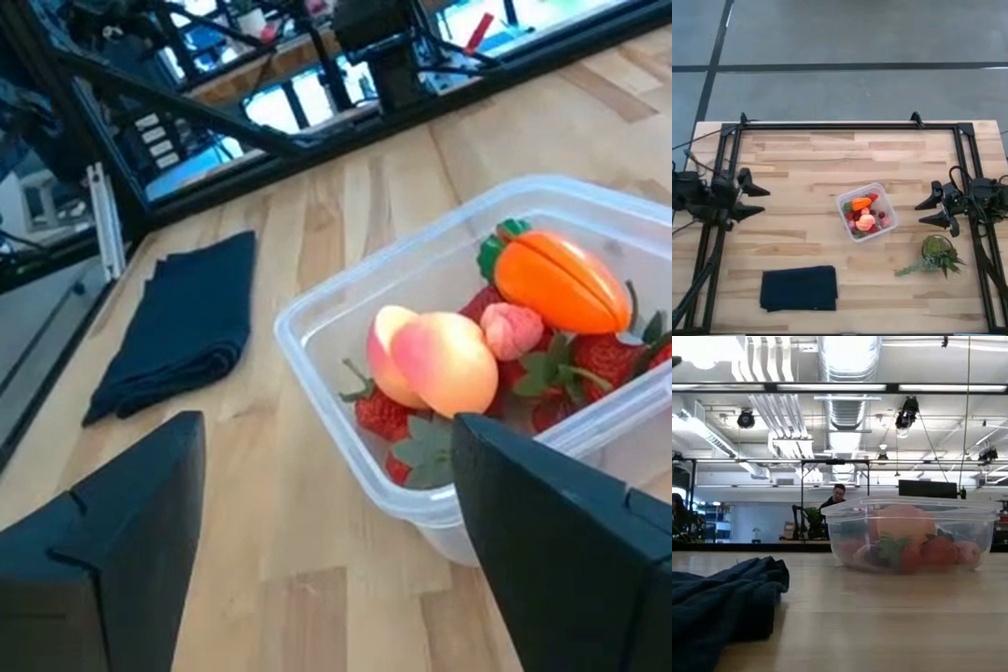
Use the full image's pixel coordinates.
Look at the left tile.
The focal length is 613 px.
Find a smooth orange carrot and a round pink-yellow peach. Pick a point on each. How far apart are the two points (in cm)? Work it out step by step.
Smooth orange carrot: at (561, 281), depth ≈ 23.8 cm
Round pink-yellow peach: at (441, 359), depth ≈ 24.2 cm
Offset in the image plane ≈ 5.6 cm
Depth offset = 24.2 − 23.8 = 0.4 cm
Distance = √(offset in the image plane² + depth offset²) = √(5.6² + 0.4²) = 5.6 cm
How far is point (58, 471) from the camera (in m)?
0.435
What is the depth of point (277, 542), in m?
0.296
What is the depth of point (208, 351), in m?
0.446
